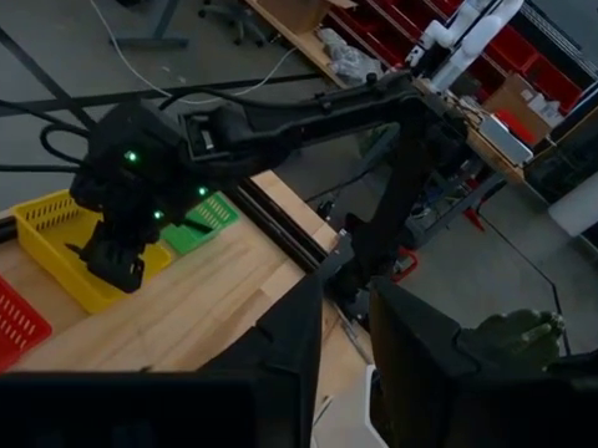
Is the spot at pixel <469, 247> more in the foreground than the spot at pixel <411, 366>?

no

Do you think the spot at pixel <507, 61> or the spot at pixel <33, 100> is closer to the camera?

the spot at pixel <33, 100>

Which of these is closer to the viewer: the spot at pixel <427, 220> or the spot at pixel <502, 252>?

the spot at pixel <427, 220>

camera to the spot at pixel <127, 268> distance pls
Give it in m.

0.43 meters

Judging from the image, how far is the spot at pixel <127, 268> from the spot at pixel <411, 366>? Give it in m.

0.41 meters

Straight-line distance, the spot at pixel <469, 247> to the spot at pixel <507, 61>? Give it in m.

1.76 meters

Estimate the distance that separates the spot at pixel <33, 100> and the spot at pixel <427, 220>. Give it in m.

2.39 meters

